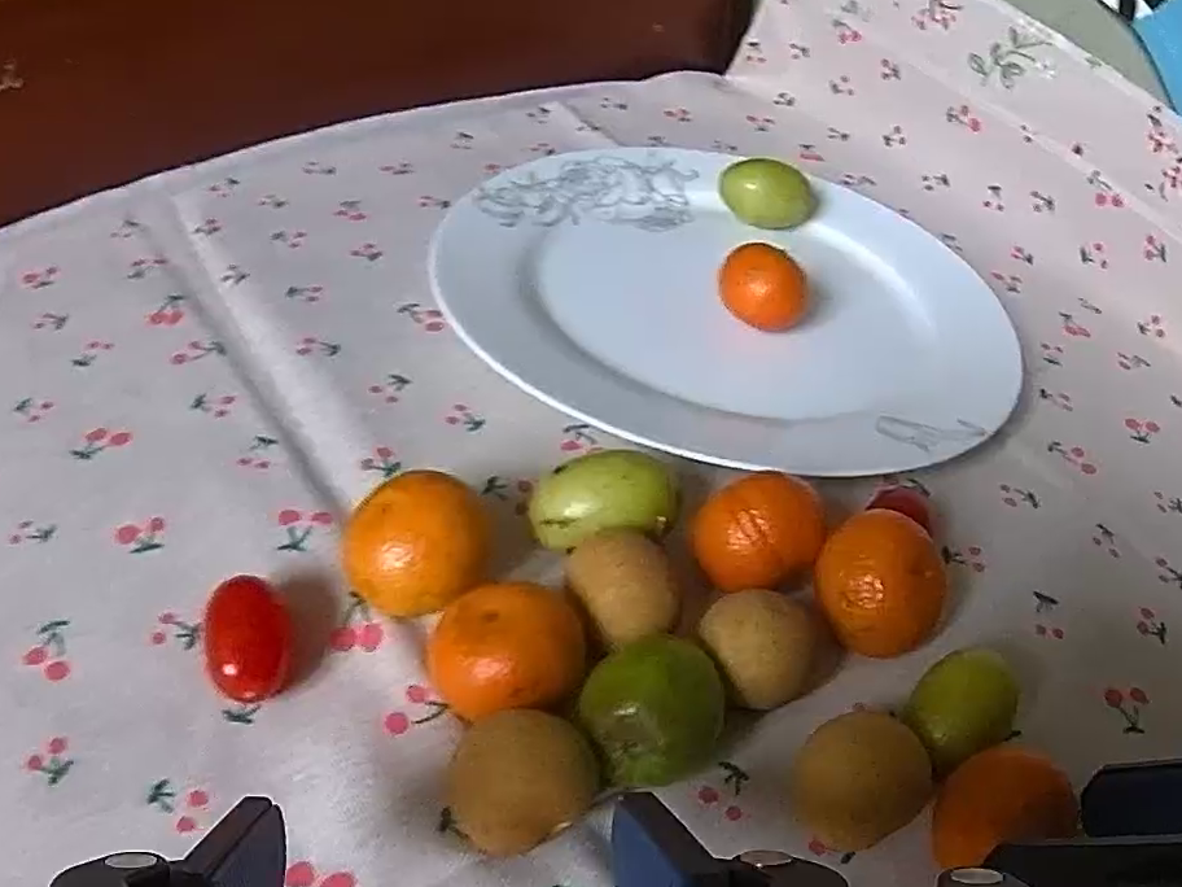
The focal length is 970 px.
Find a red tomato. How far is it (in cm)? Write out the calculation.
Position in the image: (246, 632)
Edge pixels: (246, 576), (246, 702)
Apparent size = 702 - 576 = 126 px
Physical size ≈ 2.9 cm
Distance from the camera = focal length × physical size / apparent size = 970 × 2.9 / 126 = 22.3 cm
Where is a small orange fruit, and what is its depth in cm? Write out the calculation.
Position in the image: (506, 645)
Edge pixels: (428, 663), (582, 632)
Apparent size = √((582 - 428)² + (663 - 632)²) = 157 px
Physical size ≈ 3.3 cm
Distance from the camera = focal length × physical size / apparent size = 970 × 3.3 / 157 = 20.4 cm
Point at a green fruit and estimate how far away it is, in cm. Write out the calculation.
Position in the image: (649, 708)
Edge pixels: (628, 644), (680, 775)
Apparent size = √((680 - 628)² + (775 - 644)²) = 141 px
Physical size ≈ 2.8 cm
Distance from the camera = focal length × physical size / apparent size = 970 × 2.8 / 141 = 19.3 cm
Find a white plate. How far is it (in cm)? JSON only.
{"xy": [570, 270], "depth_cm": 32.4}
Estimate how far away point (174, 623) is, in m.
0.229
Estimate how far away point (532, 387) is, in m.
0.261
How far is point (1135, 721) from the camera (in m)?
0.201
